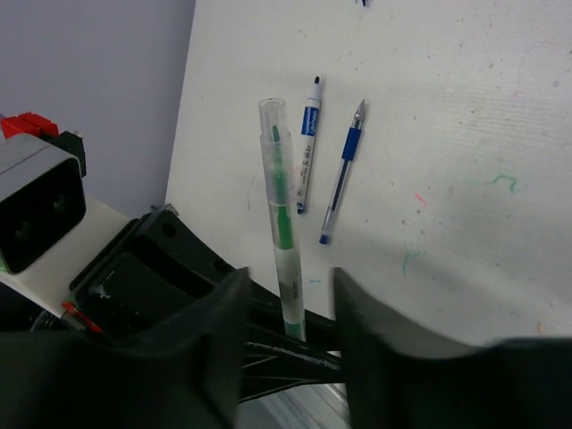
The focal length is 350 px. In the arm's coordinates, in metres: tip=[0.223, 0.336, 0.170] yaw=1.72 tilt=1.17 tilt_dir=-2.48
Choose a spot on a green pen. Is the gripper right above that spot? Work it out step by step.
Green pen: at (274, 138)
Spot straight below the gripper: (456, 252)
Error right in the image ≈ 0.027 m (measured parallel to the ground, though from here the point appears left of the landing spot)
Error up in the image ≈ 0.041 m
Image right, in the arm's axes = (cos(yaw), sin(yaw)) = (cos(1.72), sin(1.72)) = (-0.149, 0.989)
Image up, in the arm's axes = (-sin(yaw), cos(yaw)) = (-0.989, -0.149)
Move = error right * image right + error up * image up = 0.027 * (-0.149, 0.989) + 0.041 * (-0.989, -0.149) = (-0.045, 0.021) m
Target = tip + move = (0.223, 0.336) + (-0.045, 0.021) = (0.178, 0.357) m
Distance to move = sqrt((-0.045)^2 + 0.021^2) = 0.050 m
Lined up (within 0.02 m)? 0.050 >= 0.02, so no
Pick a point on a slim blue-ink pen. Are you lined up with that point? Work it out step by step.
Slim blue-ink pen: at (352, 138)
Spot straight below the gripper: (456, 252)
Error right in the image ≈ -0.085 m
Error up in the image ≈ 0.098 m
Image right, in the arm's axes = (cos(yaw), sin(yaw)) = (cos(1.72), sin(1.72)) = (-0.149, 0.989)
Image up, in the arm's axes = (-sin(yaw), cos(yaw)) = (-0.989, -0.149)
Move = error right * image right + error up * image up = -0.085 * (-0.149, 0.989) + 0.098 * (-0.989, -0.149) = (-0.084, -0.099) m
Target = tip + move = (0.223, 0.336) + (-0.084, -0.099) = (0.139, 0.237) m
Distance to move = sqrt((-0.084)^2 + (-0.099)^2) = 0.130 m
Lined up (within 0.02 m)? 0.130 >= 0.02, so no
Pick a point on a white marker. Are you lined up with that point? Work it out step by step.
White marker: at (313, 105)
Spot straight below the gripper: (456, 252)
Error right in the image ≈ -0.130 m
Error up in the image ≈ 0.140 m
Image right, in the arm's axes = (cos(yaw), sin(yaw)) = (cos(1.72), sin(1.72)) = (-0.149, 0.989)
Image up, in the arm's axes = (-sin(yaw), cos(yaw)) = (-0.989, -0.149)
Move = error right * image right + error up * image up = -0.130 * (-0.149, 0.989) + 0.140 * (-0.989, -0.149) = (-0.119, -0.149) m
Target = tip + move = (0.223, 0.336) + (-0.119, -0.149) = (0.104, 0.187) m
Distance to move = sqrt((-0.119)^2 + (-0.149)^2) = 0.191 m
Lined up (within 0.02 m)? 0.191 >= 0.02, so no
